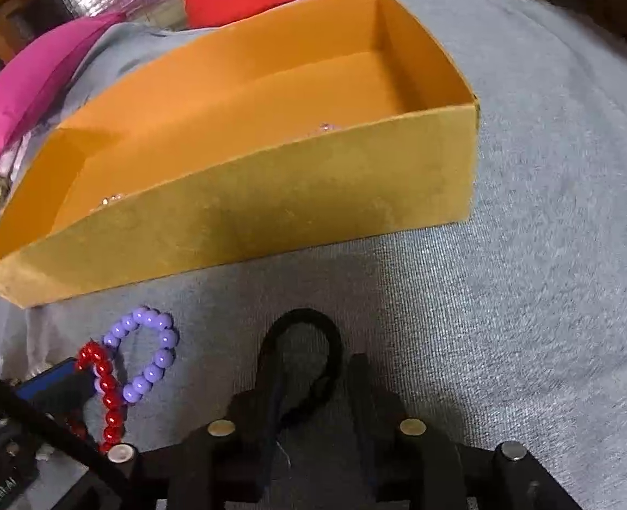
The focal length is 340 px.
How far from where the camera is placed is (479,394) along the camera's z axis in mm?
104

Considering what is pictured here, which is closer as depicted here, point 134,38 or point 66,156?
point 66,156

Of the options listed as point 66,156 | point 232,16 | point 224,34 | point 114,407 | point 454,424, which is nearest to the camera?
point 454,424

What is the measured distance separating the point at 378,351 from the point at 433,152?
76 mm

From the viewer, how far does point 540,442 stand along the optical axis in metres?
0.086

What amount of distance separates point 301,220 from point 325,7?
19.9 centimetres

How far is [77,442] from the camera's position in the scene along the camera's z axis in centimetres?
4.4

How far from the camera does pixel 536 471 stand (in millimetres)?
53

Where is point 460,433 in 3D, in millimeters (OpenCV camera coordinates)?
(52, 62, 98)

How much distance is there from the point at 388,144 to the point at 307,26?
199mm

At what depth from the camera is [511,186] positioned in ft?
0.480

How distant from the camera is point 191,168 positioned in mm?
222

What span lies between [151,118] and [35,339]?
0.235 m

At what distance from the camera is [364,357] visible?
0.108 meters

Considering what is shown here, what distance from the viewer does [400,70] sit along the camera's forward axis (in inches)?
8.08

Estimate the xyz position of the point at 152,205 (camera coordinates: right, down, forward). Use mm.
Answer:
(-65, -21, 124)

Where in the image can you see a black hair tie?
(305, 329)

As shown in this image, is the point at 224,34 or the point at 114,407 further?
the point at 224,34
